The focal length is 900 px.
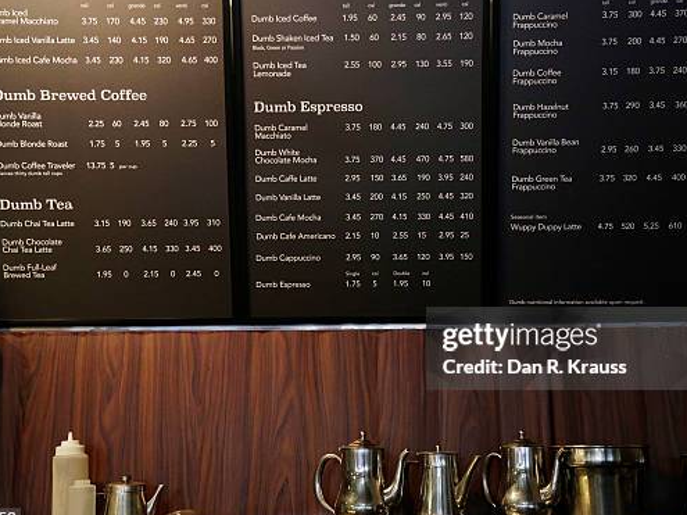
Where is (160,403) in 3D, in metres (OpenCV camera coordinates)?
(-0.55, 0.43, 2.68)

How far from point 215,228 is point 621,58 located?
129 centimetres

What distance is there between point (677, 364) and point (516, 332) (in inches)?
18.9

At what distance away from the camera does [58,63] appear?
8.77 ft

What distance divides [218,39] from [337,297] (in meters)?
0.84

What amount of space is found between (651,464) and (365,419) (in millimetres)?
835

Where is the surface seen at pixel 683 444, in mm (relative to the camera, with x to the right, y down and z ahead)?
(986, 543, 2595)

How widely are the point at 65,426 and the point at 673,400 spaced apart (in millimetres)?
1795

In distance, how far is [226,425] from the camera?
2663 mm

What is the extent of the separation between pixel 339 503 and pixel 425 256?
75cm

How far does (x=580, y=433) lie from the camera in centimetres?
262

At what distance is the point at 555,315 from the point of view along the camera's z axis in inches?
104

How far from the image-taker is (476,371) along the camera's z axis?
267 cm

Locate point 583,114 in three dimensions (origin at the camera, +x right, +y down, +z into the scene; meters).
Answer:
(0.71, -0.42, 2.63)

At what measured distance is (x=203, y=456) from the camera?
104 inches

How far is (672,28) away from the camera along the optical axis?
2.61m

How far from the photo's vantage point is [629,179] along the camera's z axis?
2624 millimetres

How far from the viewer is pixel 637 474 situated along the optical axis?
2.40 metres
